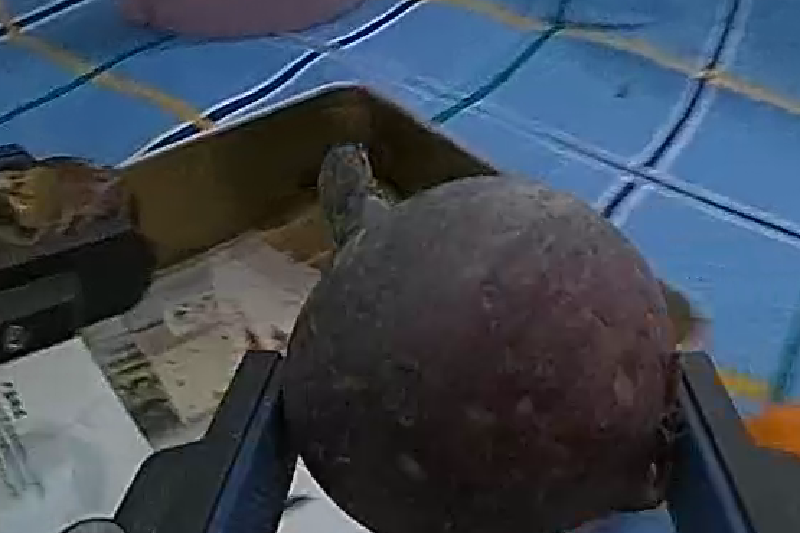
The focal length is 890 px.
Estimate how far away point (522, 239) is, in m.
0.099
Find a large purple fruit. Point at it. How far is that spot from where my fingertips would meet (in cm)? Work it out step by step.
Where the fingertips would meet: pixel (476, 387), depth ≈ 12.9 cm
Large purple fruit: pixel (479, 357), depth ≈ 9.3 cm
Forward = object depth - fingertip depth = 9.3 - 12.9 = -3.6 cm
Right of the fingertips ≈ 0.0 cm
Down from the fingertips ≈ -1.4 cm
Total distance = √(forward² + right² + down²) = √((-3.6)² + 0.0² + (-1.4)²) = 3.9 cm
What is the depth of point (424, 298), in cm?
9.6
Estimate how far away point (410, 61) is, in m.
0.394
